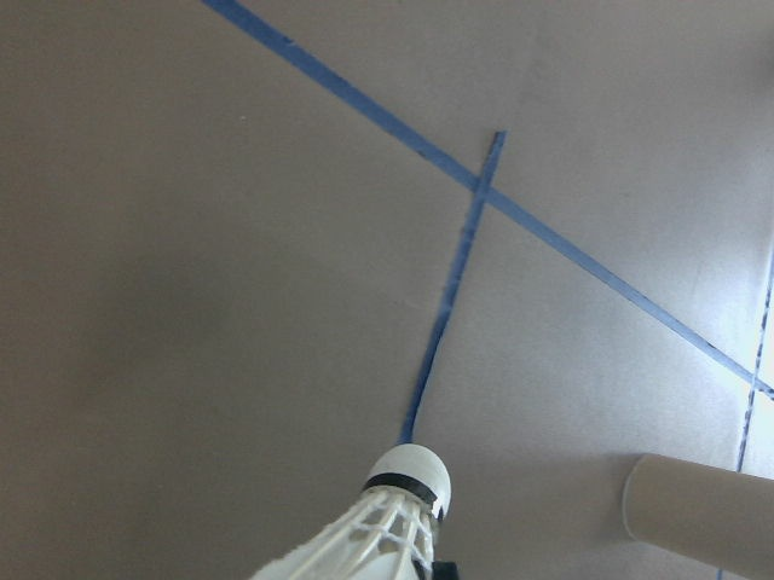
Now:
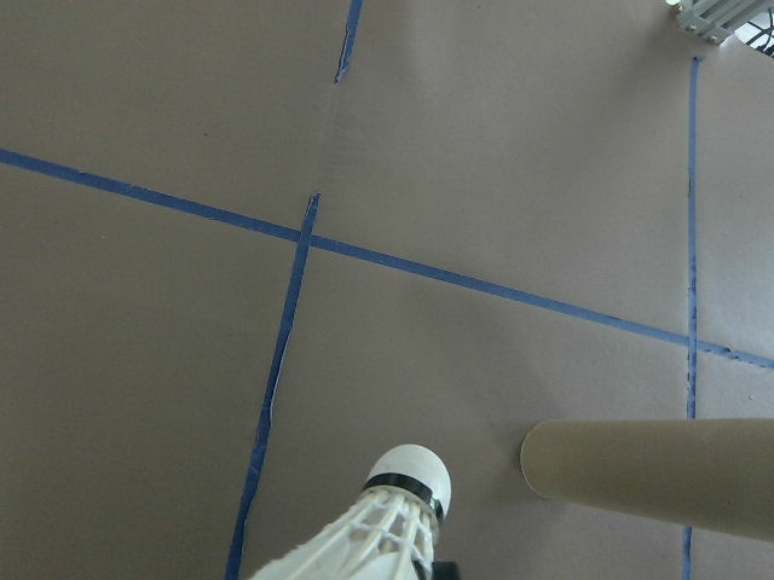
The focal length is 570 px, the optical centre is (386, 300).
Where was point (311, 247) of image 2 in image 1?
[486, 203]
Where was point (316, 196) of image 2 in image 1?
[502, 134]
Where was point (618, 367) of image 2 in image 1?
[703, 398]
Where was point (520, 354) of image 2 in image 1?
[640, 374]
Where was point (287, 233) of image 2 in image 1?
[465, 178]
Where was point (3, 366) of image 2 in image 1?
[67, 308]
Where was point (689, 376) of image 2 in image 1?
[747, 415]
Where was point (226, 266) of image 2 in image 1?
[394, 206]
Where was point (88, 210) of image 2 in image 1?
[229, 68]
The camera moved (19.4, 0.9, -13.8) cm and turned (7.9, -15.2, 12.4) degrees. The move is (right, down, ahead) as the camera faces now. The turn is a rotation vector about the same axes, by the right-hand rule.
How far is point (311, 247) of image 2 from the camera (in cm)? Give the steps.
In image 1: (486, 203)
Lens distortion: small
With the camera's turn undone = (486, 203) rotated by (-7.9, 15.2, -12.4) degrees = (632, 240)
Parallax in x = 632 − 311 = 321 px
Pixels from centre = 632 − 386 = 246 px
Depth = (focal length × move right − pixels from centre × move ahead) / parallax = (570 × 19.4 − 246 × (-13.8)) / 321 = (11058 − (-3394.8)) / 321 = 14452.8 / 321 = 45.0 cm
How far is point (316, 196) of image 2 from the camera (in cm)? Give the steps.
In image 1: (502, 134)
Lens distortion: small
With the camera's turn undone = (502, 134) rotated by (-7.9, 15.2, -12.4) degrees = (631, 167)
Parallax in x = 631 − 316 = 315 px
Pixels from centre = 631 − 386 = 245 px
Depth = (focal length × move right − pixels from centre × move ahead) / parallax = (570 × 19.4 − 245 × (-13.8)) / 315 = (11058 − (-3381)) / 315 = 14439 / 315 = 45.8 cm
